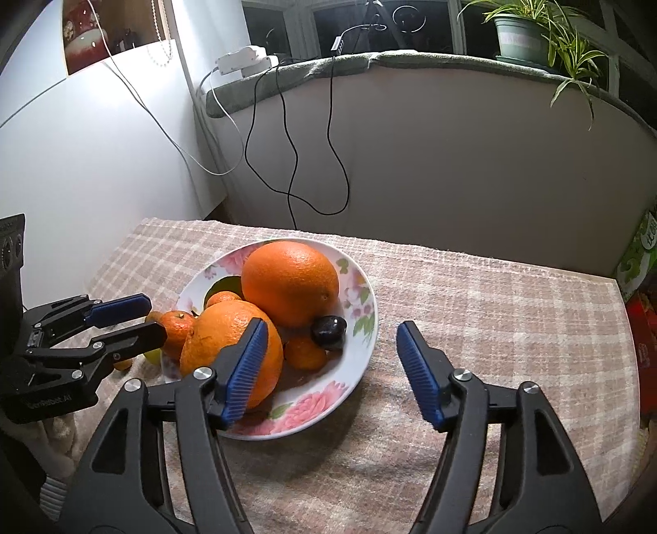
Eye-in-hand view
### If the picture were rotated 90 degrees to the left, would the green fruit at x=156, y=360 sit below or above the small dark round fruit at x=327, y=330?
below

### If a visual-servo error is the green fruit at x=156, y=360's pixel position minus the small dark round fruit at x=327, y=330's, does the x part of that error point left or right?
left

